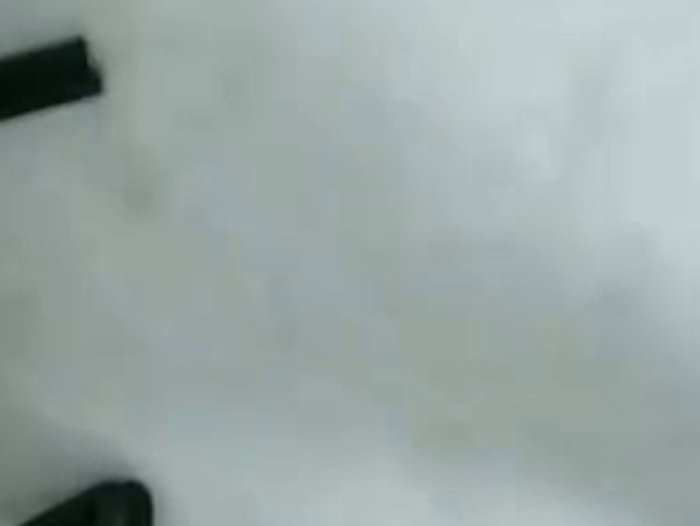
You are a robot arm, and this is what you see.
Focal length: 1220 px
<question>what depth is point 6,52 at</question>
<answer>107 mm</answer>
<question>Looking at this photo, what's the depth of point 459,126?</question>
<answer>113 mm</answer>
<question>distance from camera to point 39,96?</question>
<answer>109 mm</answer>
